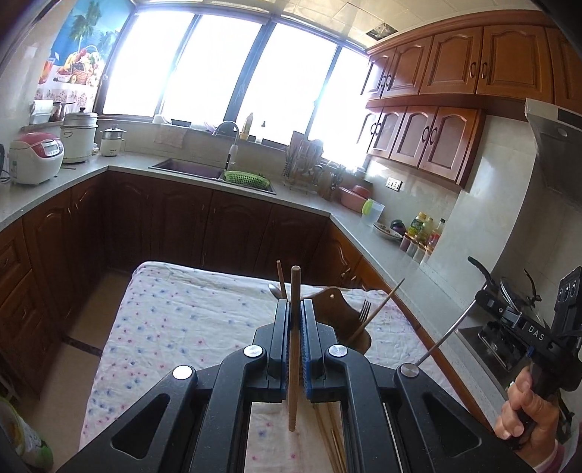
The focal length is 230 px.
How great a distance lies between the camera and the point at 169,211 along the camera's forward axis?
3.920 ft

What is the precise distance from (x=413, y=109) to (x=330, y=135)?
2.853 feet

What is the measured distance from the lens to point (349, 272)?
1.079 metres

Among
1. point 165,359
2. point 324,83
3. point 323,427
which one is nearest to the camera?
point 323,427

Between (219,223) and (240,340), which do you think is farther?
(219,223)

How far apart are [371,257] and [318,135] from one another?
1.378 meters

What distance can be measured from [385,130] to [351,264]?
1050mm

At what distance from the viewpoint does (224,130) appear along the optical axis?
1.562 meters

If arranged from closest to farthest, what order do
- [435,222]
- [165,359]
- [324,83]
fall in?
[165,359], [435,222], [324,83]

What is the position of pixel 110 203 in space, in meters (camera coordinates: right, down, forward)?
(-1.099, -0.220, 1.067)

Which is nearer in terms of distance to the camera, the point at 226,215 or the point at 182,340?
the point at 182,340

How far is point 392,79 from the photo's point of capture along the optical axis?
3.948 ft

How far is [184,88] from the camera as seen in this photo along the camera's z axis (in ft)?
4.873

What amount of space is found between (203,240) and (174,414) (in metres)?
1.370

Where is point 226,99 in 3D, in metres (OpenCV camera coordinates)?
(-0.540, -1.151, 1.614)

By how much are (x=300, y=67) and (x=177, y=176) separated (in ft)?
4.636

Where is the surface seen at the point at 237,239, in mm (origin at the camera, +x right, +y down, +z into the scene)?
(-326, 18, 1366)

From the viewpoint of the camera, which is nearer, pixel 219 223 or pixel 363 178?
pixel 219 223

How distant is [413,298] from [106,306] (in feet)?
5.180

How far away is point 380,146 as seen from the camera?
1468 mm

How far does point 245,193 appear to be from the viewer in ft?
4.115

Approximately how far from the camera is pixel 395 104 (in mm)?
1293

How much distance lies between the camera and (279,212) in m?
1.347
